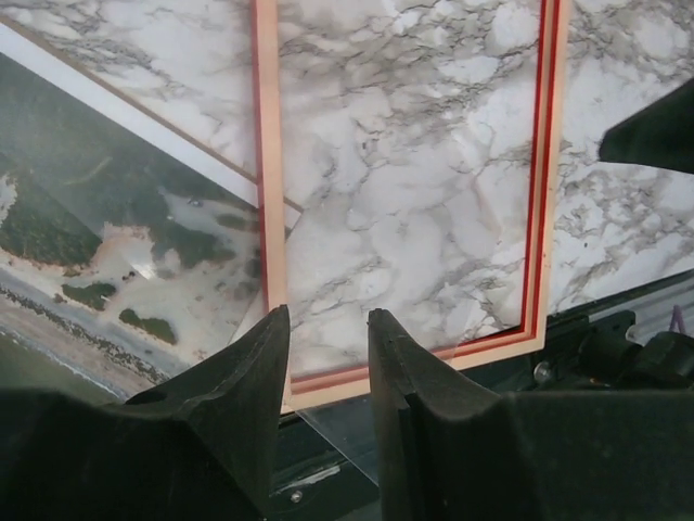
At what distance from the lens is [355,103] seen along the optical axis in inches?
14.89

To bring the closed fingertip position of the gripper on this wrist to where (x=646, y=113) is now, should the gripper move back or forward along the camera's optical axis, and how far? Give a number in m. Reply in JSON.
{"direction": "forward", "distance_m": 0.056}

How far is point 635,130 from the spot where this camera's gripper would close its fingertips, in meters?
0.18

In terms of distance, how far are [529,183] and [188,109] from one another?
0.37 m

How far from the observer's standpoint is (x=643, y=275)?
0.61 meters

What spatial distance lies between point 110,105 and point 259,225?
0.14 metres

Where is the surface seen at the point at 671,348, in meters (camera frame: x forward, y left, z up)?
(0.464, -0.356, -0.092)

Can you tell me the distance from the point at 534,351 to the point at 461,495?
50.4 cm

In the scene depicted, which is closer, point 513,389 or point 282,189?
point 282,189

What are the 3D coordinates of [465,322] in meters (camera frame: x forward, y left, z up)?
(0.478, -0.131, -0.064)

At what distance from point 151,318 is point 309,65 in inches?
9.58

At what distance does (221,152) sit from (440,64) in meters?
0.23

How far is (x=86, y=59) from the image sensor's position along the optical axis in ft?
0.95

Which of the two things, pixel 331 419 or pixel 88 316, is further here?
pixel 331 419

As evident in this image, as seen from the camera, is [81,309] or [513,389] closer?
[81,309]

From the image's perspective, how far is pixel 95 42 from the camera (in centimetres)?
29.0

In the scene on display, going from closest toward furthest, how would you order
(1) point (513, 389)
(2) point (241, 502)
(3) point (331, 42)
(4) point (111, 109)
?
(2) point (241, 502) < (4) point (111, 109) < (3) point (331, 42) < (1) point (513, 389)

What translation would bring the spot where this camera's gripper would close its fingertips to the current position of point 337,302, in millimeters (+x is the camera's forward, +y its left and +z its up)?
(257, 5, -16)

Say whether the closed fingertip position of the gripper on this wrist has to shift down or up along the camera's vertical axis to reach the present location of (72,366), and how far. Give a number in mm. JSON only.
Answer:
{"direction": "down", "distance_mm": 56}

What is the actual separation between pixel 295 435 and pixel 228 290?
0.16m

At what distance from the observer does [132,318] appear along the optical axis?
1.069 ft

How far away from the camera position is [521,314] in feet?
1.69

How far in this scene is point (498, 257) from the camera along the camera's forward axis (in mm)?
482

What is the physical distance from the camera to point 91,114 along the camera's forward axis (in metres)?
0.29

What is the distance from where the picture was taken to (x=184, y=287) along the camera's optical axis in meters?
0.34

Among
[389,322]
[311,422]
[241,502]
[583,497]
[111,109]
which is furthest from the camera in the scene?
[311,422]

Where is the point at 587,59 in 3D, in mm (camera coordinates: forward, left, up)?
(492, -278, 242)
